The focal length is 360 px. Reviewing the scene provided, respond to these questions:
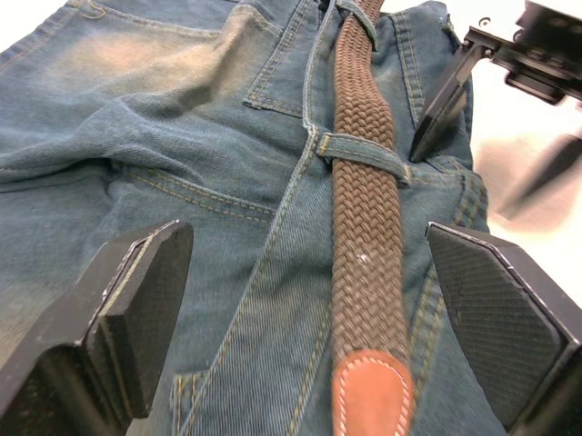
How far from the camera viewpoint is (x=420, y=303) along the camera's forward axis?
0.163 m

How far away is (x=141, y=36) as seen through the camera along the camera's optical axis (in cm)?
28.7

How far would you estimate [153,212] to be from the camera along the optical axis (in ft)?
0.577

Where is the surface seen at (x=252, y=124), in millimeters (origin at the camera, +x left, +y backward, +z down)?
(23, -220, -57)

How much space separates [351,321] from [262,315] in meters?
0.036

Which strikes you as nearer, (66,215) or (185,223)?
(185,223)

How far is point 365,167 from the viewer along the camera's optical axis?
0.591 feet

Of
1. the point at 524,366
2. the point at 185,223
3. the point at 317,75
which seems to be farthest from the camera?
the point at 317,75

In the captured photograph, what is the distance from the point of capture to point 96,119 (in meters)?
0.190

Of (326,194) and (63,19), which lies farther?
(63,19)

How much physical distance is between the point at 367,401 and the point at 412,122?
0.565 ft

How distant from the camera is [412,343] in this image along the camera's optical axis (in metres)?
0.154

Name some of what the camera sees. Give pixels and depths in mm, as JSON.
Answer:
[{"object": "belt", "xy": [363, 236], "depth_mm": 159}]

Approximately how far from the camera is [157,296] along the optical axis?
0.075 metres

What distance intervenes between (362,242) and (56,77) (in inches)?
9.84

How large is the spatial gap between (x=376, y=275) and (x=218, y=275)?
70 millimetres

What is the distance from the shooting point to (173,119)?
211mm

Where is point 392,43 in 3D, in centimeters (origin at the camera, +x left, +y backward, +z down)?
(-7.7, -26.8, -13.2)
